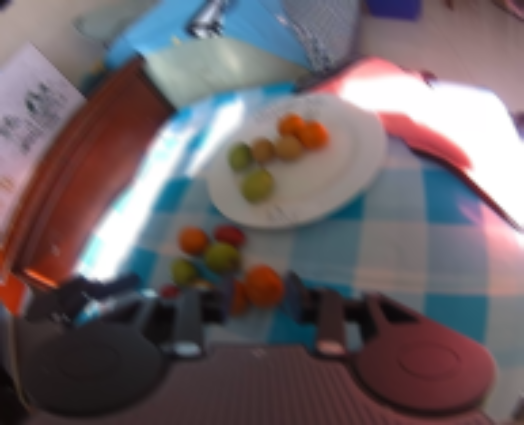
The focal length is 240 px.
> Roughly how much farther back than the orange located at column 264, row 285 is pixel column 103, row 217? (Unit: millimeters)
Roughly 210 millimeters.
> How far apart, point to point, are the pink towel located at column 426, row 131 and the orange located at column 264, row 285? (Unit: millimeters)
Roughly 192 millimeters.
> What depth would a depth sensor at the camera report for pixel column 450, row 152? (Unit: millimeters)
Roughly 154 millimeters.
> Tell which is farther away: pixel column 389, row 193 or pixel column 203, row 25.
Pixel column 203, row 25.
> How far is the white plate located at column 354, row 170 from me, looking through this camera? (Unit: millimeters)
Roughly 204 millimeters.
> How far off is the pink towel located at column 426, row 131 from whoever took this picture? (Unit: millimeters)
Roughly 169 millimeters.
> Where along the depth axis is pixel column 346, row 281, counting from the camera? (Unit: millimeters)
Roughly 172 millimeters.
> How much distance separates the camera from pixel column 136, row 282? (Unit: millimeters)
Roughly 230 millimeters.
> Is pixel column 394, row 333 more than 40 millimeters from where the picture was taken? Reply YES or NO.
YES.
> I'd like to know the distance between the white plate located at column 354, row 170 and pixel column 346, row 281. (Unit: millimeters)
Roughly 98 millimeters.
